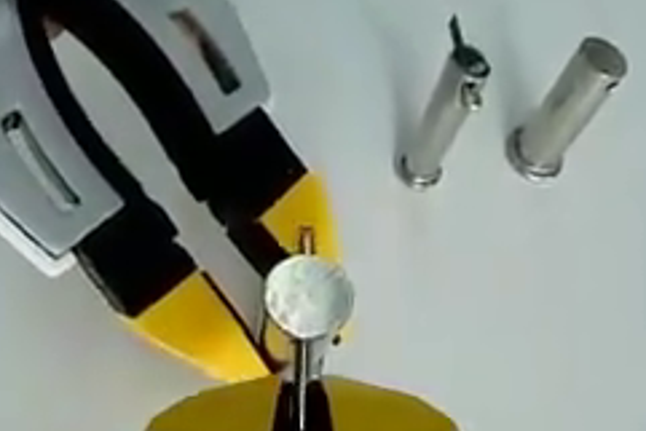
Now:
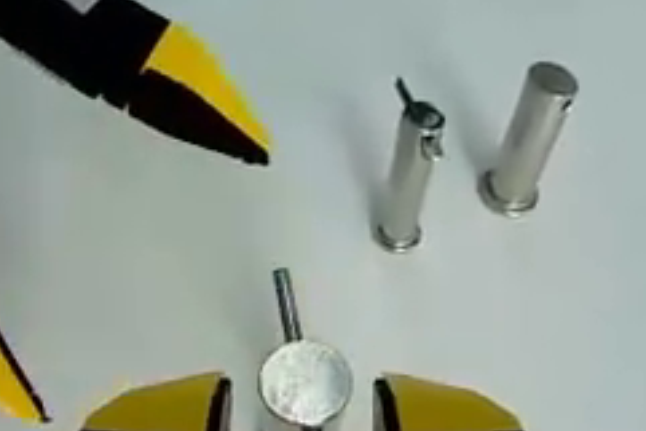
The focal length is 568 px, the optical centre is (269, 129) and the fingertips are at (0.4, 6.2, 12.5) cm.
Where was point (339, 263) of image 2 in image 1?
[360, 183]
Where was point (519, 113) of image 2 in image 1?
[562, 82]
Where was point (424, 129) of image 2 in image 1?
[468, 75]
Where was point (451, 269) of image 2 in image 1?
[464, 214]
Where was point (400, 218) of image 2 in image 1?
[425, 155]
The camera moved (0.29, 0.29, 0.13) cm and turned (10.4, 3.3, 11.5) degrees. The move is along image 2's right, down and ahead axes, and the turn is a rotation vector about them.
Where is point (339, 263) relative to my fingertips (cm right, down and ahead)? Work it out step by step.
In image 1: (360, 183)
Lens distortion: too large to triangulate
Depth by eye ≈ 20.3 cm
Right of the camera = (x − centre x) × depth ÷ focal length = (339 − 269) × 20.3 ÷ 568 = 2.5 cm
Down from the camera = (y − centre y) × depth ÷ focal length = (263 − 129) × 20.3 ÷ 568 = 4.8 cm
From the fingertips = (right, down, depth) − fingertips = (2.5, 4.8, 20.3) − (0.4, 6.2, 12.5) = (2.1, -1.4, 7.8) cm
Would the fingertips close on that exact spot? no
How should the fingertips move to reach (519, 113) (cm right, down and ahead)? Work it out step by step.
In image 1: (562, 82)
Lens distortion: too large to triangulate
Depth by eye ≈ 19.3 cm
Right of the camera ≈ 9.1 cm
Down from the camera ≈ -0.6 cm
From the fingertips = (right, down, depth) − fingertips = (9.1, -0.6, 19.3) − (0.4, 6.2, 12.5) = (8.7, -6.8, 6.8) cm
Would the fingertips close on that exact spot? no
